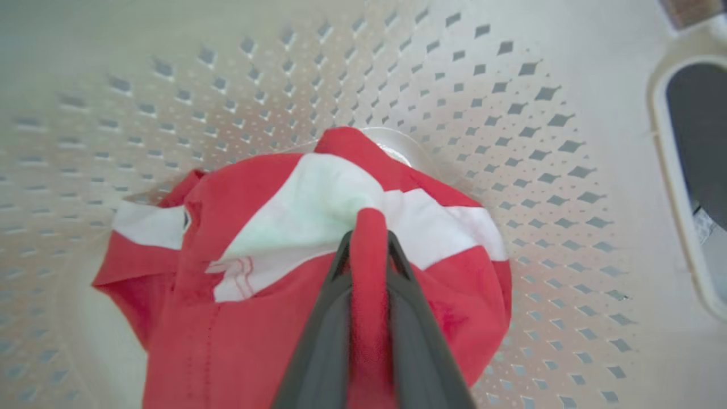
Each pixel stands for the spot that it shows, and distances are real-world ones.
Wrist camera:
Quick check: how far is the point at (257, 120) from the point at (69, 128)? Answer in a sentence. distance from the point at (257, 120) to the point at (69, 128) is roughly 7.2 cm
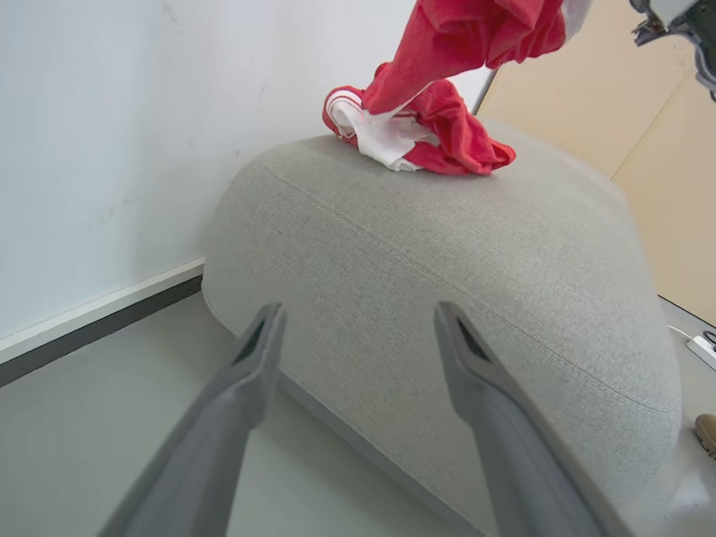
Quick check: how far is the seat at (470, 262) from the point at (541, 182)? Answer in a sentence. distance from the seat at (470, 262) to the point at (541, 182) is roughly 30.4 cm
